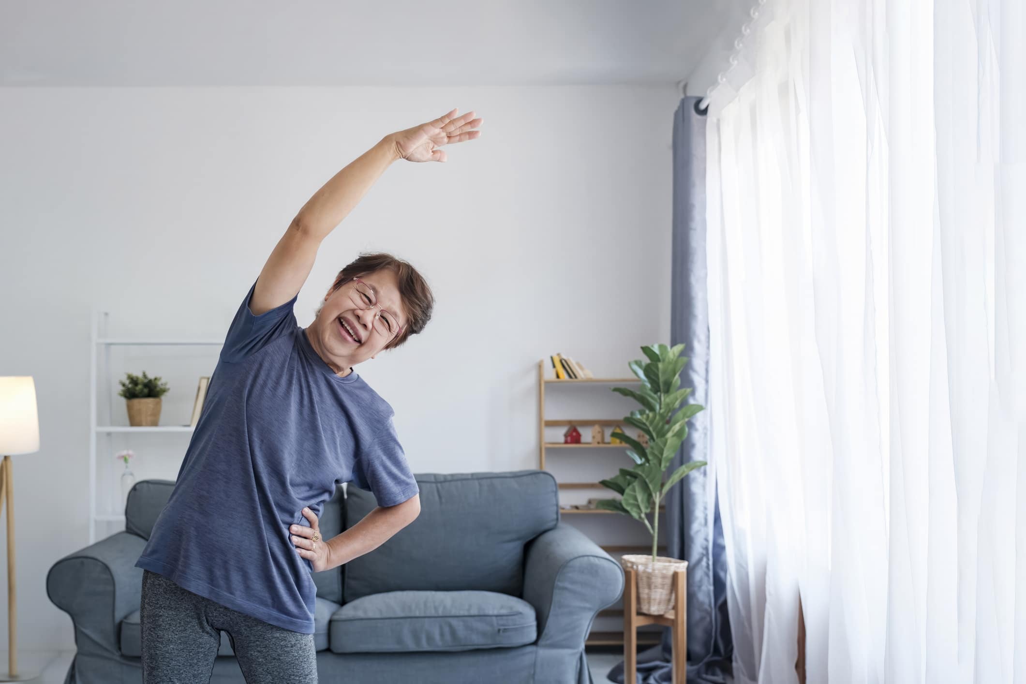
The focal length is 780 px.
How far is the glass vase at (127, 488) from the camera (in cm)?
384.8
